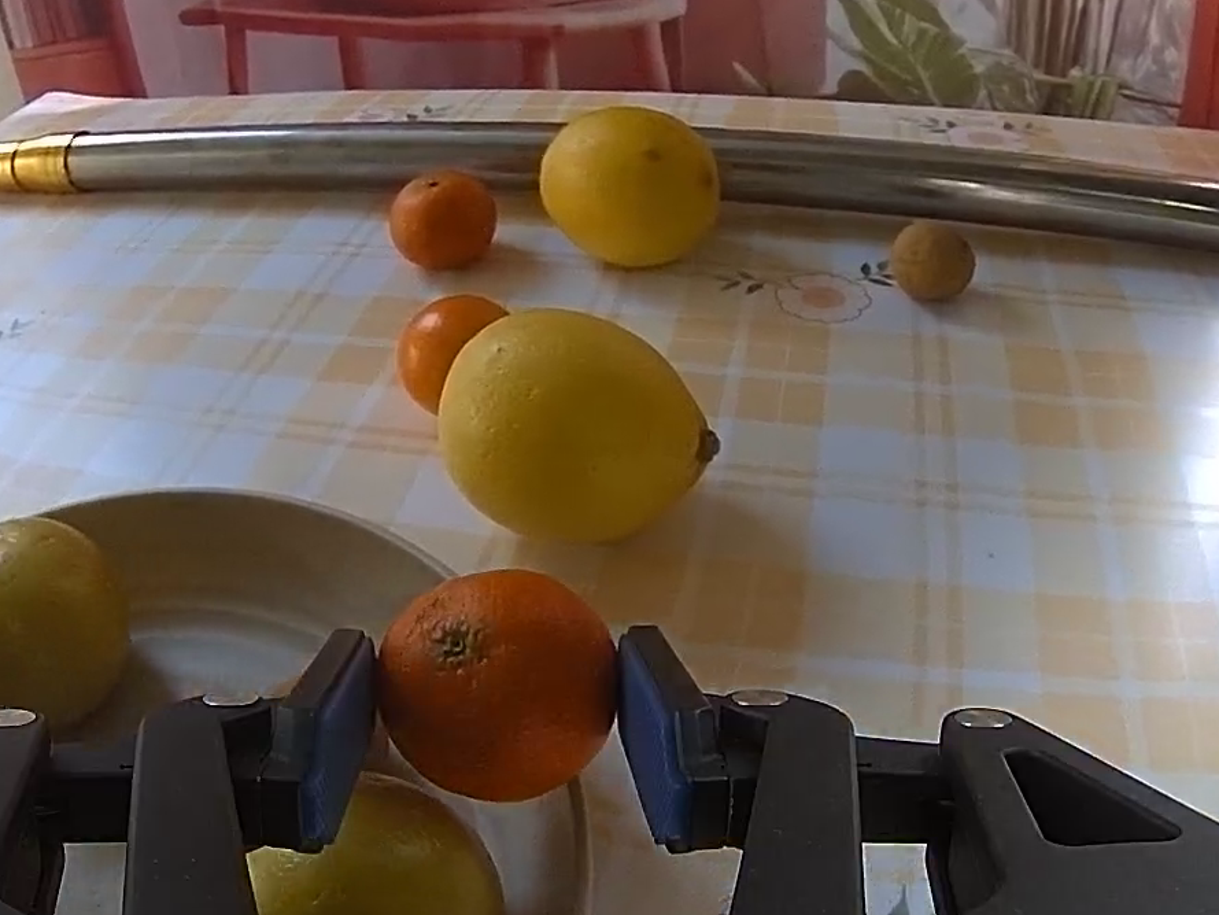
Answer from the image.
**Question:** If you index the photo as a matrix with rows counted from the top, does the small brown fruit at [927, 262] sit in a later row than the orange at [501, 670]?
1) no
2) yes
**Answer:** 1) no

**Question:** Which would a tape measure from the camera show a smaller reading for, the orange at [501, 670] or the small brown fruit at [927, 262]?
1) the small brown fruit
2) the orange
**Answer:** 2) the orange

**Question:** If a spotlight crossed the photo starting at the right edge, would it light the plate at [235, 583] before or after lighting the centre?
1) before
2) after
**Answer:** 2) after

